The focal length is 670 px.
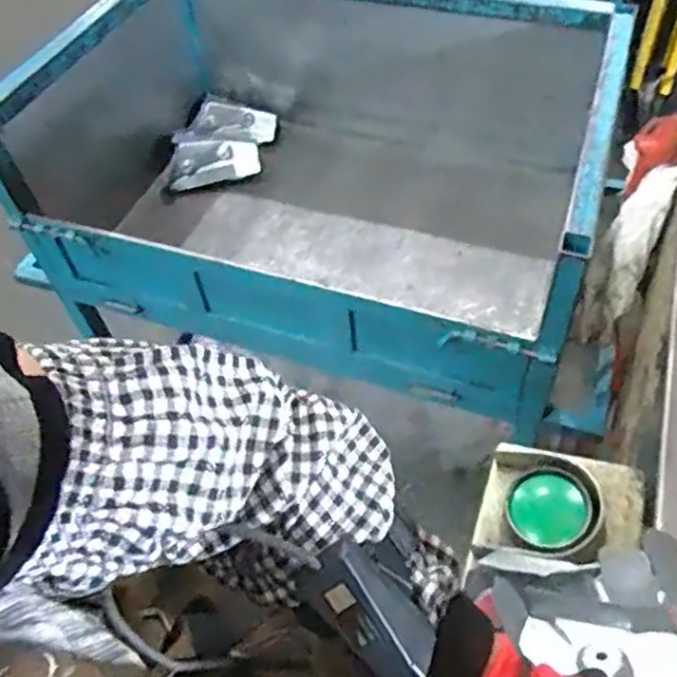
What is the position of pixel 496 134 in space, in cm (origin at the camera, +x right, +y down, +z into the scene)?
(35.1, -45.5, 142.4)

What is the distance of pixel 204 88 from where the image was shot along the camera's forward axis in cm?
145.8

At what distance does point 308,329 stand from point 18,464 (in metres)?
0.916

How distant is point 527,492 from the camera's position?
64.0 cm

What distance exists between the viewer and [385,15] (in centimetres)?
129.1

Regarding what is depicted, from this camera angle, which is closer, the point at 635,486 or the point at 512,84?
the point at 635,486

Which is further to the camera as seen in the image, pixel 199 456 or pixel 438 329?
pixel 438 329

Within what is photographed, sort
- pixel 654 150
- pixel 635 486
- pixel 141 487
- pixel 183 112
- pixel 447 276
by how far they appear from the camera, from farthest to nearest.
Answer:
pixel 183 112
pixel 447 276
pixel 654 150
pixel 635 486
pixel 141 487

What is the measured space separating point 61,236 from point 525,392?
32.60 inches

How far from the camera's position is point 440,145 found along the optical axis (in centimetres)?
149.0

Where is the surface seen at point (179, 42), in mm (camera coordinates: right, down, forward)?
(-321, -603, 1317)

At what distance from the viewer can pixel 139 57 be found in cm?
130.0

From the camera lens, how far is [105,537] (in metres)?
0.264

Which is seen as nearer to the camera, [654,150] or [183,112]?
[654,150]

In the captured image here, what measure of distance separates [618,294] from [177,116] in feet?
3.486

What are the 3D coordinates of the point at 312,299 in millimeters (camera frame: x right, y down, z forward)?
(-40, -66, 1075)

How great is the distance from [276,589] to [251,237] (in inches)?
46.08

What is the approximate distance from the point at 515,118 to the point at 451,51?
20.1cm

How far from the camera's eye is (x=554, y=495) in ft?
2.087

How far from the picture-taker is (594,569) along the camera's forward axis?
48.3 cm

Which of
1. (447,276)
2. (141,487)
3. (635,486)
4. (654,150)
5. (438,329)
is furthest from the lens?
(447,276)

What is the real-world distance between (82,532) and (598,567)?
0.373m

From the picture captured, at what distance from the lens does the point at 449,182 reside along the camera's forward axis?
1.528 m
